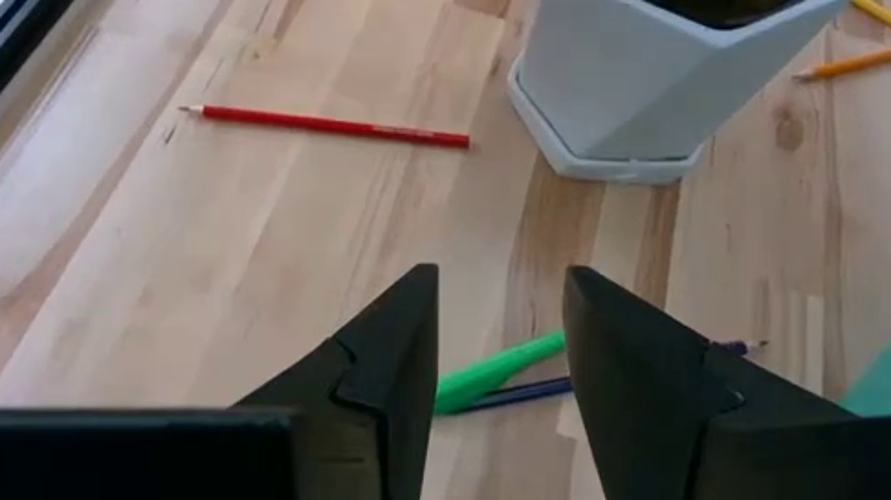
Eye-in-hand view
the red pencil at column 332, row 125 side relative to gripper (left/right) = left
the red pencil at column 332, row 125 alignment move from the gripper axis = 9 centimeters left, then 3 centimeters down
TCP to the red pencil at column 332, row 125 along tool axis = 25 centimeters
